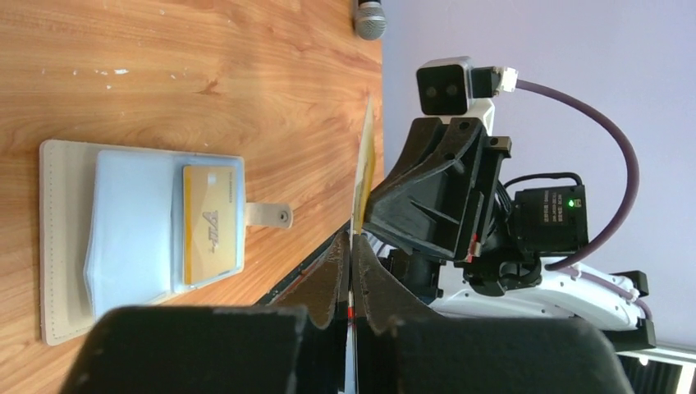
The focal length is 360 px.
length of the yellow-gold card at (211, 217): 9 cm
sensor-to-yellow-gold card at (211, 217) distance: 27 cm
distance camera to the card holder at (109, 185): 18 cm
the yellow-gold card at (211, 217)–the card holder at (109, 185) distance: 9 cm
